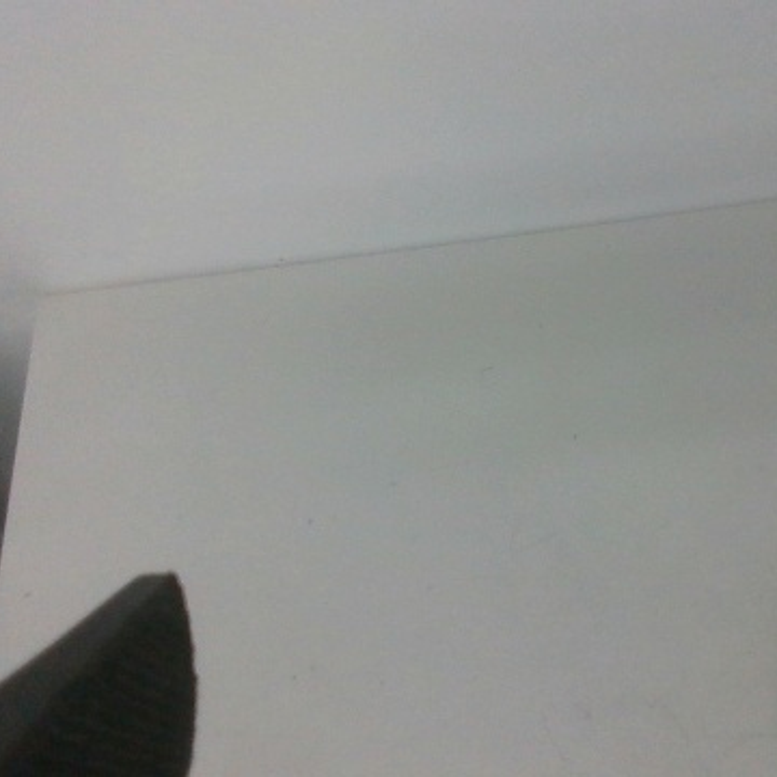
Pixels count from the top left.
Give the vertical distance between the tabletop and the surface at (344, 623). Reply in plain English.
It's 0.0cm up.

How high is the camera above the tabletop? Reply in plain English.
It's 48.3cm up.

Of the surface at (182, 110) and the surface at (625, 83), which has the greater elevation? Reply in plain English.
The surface at (182, 110) is higher.

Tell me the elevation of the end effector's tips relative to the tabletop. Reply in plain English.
I'd estimate 37.2cm.

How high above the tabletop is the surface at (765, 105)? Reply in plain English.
It's 8.6cm up.

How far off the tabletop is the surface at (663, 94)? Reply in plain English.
It's 10.6cm up.

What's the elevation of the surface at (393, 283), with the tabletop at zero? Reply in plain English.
It's 0.0cm up.

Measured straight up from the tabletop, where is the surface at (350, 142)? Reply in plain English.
It's 10.3cm up.

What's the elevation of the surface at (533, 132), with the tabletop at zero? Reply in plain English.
It's 9.1cm up.

